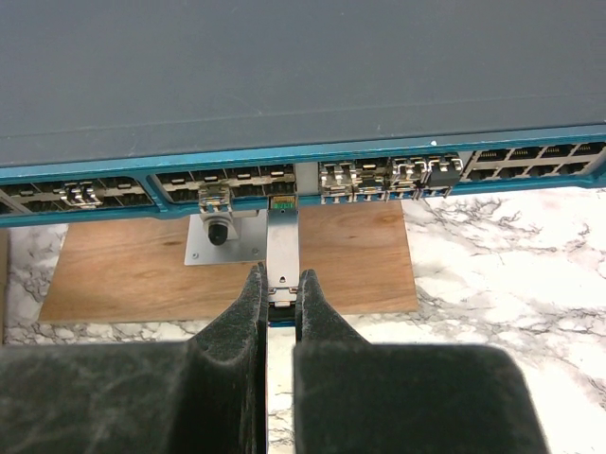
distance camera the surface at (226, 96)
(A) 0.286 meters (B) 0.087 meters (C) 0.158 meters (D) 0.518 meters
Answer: (C)
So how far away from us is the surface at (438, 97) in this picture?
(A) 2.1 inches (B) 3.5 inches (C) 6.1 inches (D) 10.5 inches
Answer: (C)
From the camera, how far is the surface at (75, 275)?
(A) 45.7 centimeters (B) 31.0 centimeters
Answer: (A)
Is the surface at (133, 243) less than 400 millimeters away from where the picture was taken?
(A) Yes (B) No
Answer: (B)
